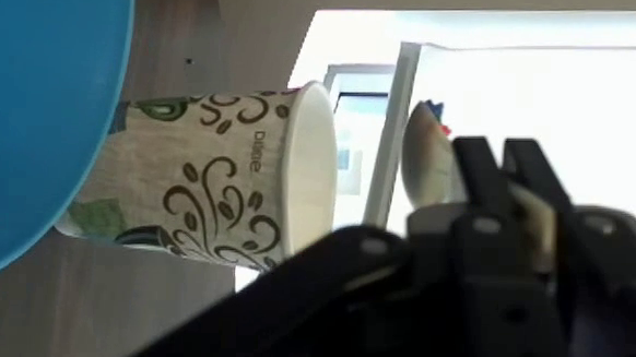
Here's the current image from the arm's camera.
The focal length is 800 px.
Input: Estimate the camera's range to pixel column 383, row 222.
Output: approximately 1.23 metres
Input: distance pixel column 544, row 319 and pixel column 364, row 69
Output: approximately 1.47 metres
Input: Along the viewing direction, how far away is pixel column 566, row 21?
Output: approximately 1.44 metres
